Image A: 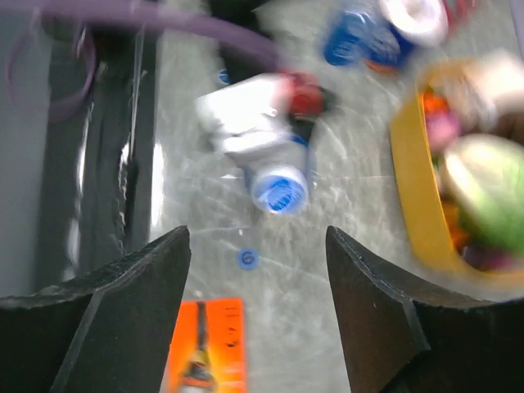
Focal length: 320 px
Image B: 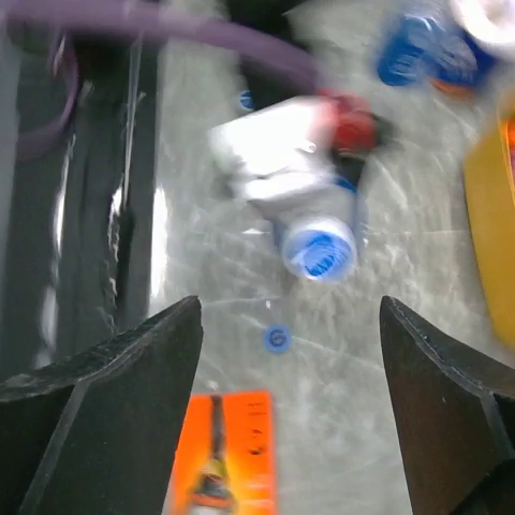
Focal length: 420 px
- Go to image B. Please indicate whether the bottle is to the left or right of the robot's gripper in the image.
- Right
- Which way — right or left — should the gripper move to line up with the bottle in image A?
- Right
